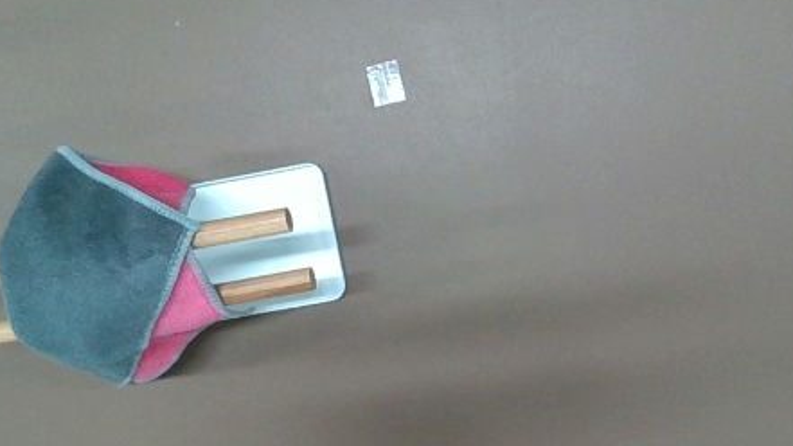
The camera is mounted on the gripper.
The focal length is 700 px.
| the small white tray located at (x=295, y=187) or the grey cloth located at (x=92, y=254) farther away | The small white tray |
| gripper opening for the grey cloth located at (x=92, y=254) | 10.4 centimeters |
